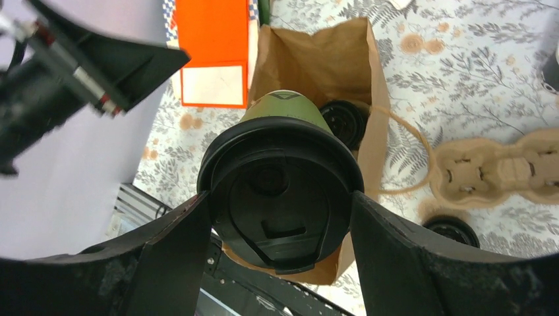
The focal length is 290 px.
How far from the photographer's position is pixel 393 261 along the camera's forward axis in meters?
0.088

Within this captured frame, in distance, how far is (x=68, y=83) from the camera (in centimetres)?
23.7

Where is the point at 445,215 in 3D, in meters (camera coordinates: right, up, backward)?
(0.282, -0.094, -0.488)

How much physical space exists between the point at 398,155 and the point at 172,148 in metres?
0.570

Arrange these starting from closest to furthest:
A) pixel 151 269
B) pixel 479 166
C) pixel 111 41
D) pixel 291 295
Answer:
pixel 151 269 < pixel 111 41 < pixel 479 166 < pixel 291 295

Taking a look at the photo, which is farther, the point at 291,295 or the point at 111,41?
the point at 291,295

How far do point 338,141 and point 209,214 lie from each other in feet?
0.233

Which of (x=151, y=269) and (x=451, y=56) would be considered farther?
(x=451, y=56)

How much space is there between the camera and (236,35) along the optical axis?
25.91 inches

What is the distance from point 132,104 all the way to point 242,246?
0.601 feet

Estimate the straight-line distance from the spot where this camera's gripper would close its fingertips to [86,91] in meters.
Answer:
0.207

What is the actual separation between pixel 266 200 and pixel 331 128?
33.9cm

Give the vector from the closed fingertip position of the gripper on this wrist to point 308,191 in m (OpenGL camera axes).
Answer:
(0.013, 0.004, 0.015)

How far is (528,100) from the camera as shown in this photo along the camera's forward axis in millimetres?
459

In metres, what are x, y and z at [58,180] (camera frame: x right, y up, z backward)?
(-0.546, -0.048, -0.690)

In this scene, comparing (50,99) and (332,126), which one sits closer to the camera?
(50,99)

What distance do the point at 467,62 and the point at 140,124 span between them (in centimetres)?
81.9

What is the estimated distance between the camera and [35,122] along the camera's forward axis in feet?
0.817

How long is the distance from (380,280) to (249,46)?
0.644 m

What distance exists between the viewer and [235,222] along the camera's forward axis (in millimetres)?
144

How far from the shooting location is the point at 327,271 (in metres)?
0.259

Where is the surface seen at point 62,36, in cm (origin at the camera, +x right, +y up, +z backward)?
(-17.2, 9.8, -22.1)

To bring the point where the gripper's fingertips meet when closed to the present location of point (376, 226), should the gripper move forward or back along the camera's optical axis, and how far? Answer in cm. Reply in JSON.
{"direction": "back", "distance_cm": 4.6}

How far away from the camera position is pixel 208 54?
70.1 cm

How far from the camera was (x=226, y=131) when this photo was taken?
132 mm

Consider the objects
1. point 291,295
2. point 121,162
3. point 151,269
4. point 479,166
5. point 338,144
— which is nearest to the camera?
point 151,269

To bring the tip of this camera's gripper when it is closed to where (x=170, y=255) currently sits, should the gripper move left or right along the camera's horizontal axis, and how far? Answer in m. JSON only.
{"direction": "left", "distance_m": 0.035}
